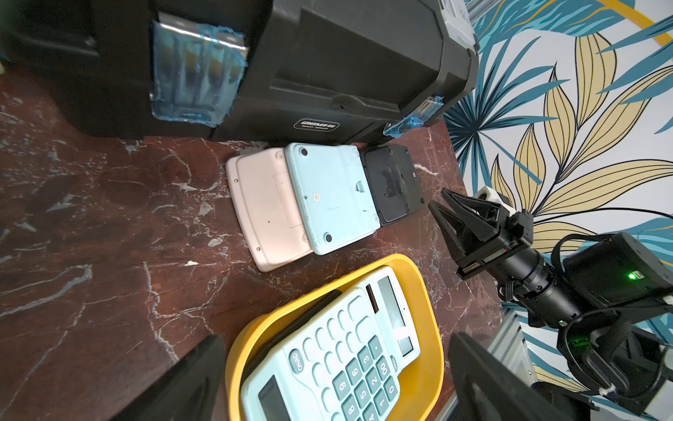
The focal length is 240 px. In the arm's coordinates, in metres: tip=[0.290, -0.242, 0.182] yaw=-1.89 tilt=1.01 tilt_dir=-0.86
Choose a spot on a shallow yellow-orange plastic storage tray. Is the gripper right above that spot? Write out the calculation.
Shallow yellow-orange plastic storage tray: pixel (421, 378)
Where the gripper would land: (221, 320)
Offset right in the image ≈ 0.231 m
Offset up in the image ≈ -0.070 m
Image right, in the arm's axes = (cos(yaw), sin(yaw)) = (cos(-1.89), sin(-1.89)) = (-0.314, -0.949)
Image up, in the arm's axes = (-sin(yaw), cos(yaw)) = (0.949, -0.314)
Move = offset right · image right + offset up · image up = 0.231 · (-0.314, -0.949) + (-0.070) · (0.949, -0.314) = (-0.139, -0.197) m
Goal = tip + move = (0.290, -0.242) + (-0.139, -0.197) = (0.151, -0.439) m
Distance to move = √((-0.139)² + (-0.197)²) = 0.241 m
Lined up (within 0.02 m)? 0.241 ≥ 0.02, so no
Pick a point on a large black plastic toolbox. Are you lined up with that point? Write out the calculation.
Large black plastic toolbox: pixel (349, 62)
Where the gripper would land: (221, 320)
Offset right in the image ≈ 0.030 m
Offset up in the image ≈ 0.183 m
Image right, in the arm's axes = (cos(yaw), sin(yaw)) = (cos(-1.89), sin(-1.89)) = (-0.314, -0.949)
Image up, in the arm's axes = (-sin(yaw), cos(yaw)) = (0.949, -0.314)
Move = offset right · image right + offset up · image up = 0.030 · (-0.314, -0.949) + 0.183 · (0.949, -0.314) = (0.164, -0.086) m
Goal = tip + move = (0.290, -0.242) + (0.164, -0.086) = (0.454, -0.328) m
Distance to move = √(0.164² + (-0.086)²) = 0.185 m
Lined up (within 0.02 m)? 0.185 ≥ 0.02, so no
